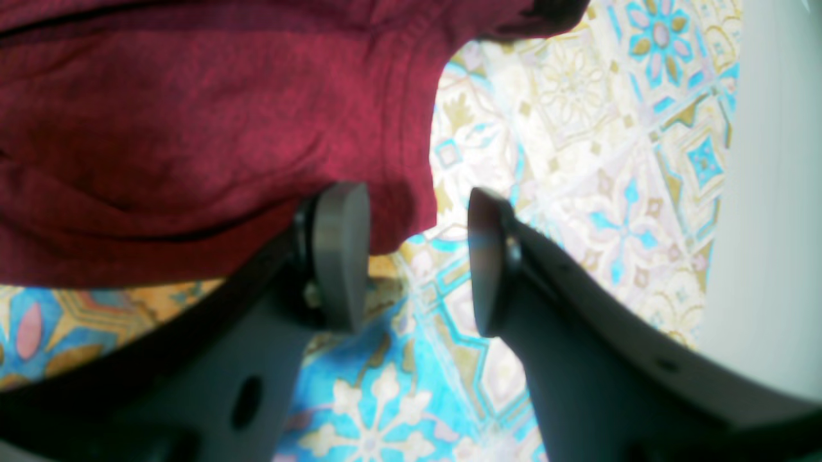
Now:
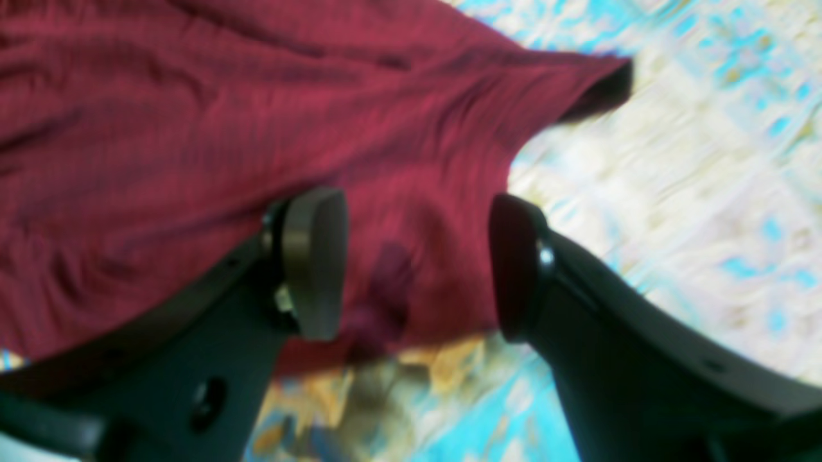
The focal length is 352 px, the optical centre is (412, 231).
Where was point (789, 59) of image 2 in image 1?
[680, 49]
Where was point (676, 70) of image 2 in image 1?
[604, 25]
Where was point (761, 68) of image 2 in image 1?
[661, 49]
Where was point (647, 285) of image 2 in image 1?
[539, 221]
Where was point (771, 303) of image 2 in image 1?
[618, 252]
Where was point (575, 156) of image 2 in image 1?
[506, 80]
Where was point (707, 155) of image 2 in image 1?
[607, 114]
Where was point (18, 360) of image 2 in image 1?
out of view
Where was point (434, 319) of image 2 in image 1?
hidden
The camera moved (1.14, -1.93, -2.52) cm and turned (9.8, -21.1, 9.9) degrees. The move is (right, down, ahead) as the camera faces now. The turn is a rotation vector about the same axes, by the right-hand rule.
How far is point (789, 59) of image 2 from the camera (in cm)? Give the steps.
Match in image 1: (680, 49)
Lens distortion: too large to triangulate
Estimated depth ≈ 19.2 cm
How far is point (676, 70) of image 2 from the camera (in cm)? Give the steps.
Match in image 1: (604, 25)
Lens distortion: small
Without the rotation = (604, 25) rotated by (-9.8, 21.1, -9.9) degrees = (741, 6)
Disparity in x = 741 - 676 = 65 px
Pixels from centre = 741 - 412 = 329 px
Depth = (focal length · move right - pixels from centre · move ahead) / disparity = (352 · 1.14 - 329 · (-2.52)) / 65 = (401.28 - (-829.08)) / 65 = 1230.36 / 65 = 18.9 cm
